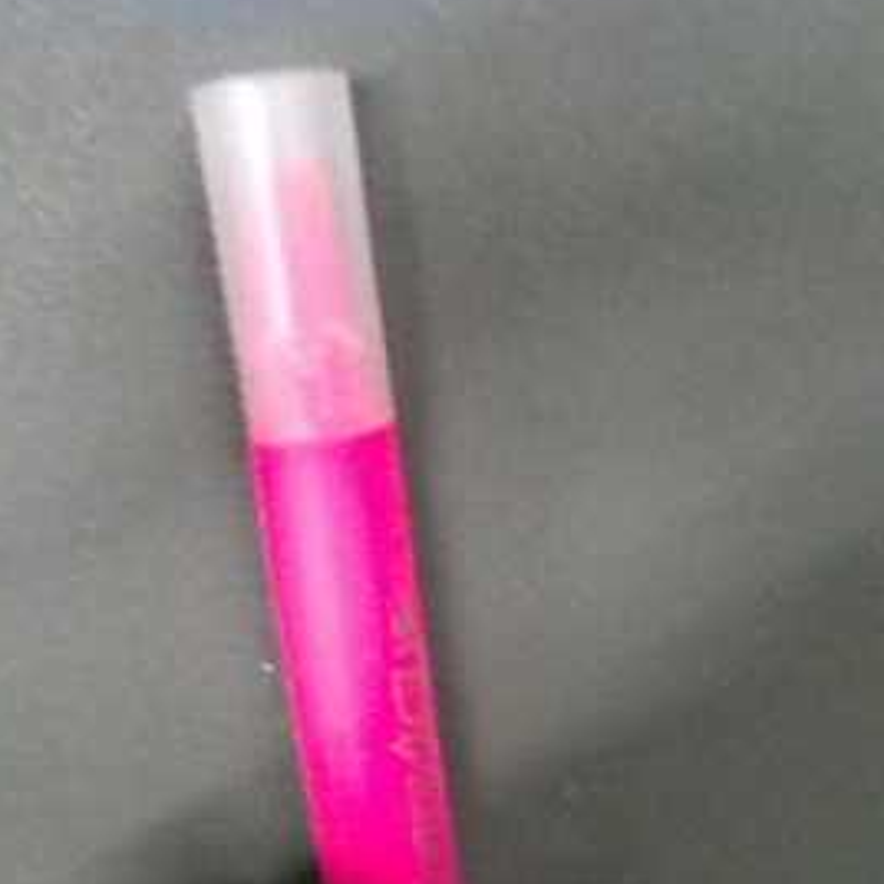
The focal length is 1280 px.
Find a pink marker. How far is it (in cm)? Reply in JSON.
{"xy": [341, 611], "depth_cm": 14.0}
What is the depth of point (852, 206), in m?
0.144
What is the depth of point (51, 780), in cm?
15.3
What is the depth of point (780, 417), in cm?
14.9
